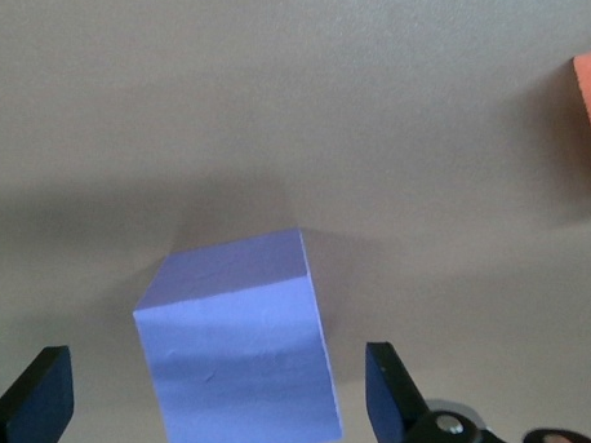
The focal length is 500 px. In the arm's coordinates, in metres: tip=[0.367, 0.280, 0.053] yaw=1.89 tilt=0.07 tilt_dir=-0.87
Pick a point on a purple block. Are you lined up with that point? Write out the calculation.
Purple block: at (227, 318)
Where the gripper would land: (219, 353)
Error right in the image ≈ 0.003 m
Error up in the image ≈ 0.012 m
Image right, in the arm's axes = (cos(yaw), sin(yaw)) = (cos(1.89), sin(1.89)) = (-0.314, 0.949)
Image up, in the arm's axes = (-sin(yaw), cos(yaw)) = (-0.949, -0.314)
Move = error right × image right + error up × image up = 0.003 × (-0.314, 0.949) + 0.012 × (-0.949, -0.314) = (-0.012, -0.001) m
Target = tip + move = (0.367, 0.280) + (-0.012, -0.001) = (0.355, 0.279) m
Length of the move = √((-0.012)² + (-0.001)²) = 0.012 m
Lined up (within 0.02 m)? 0.012 < 0.02, so yes
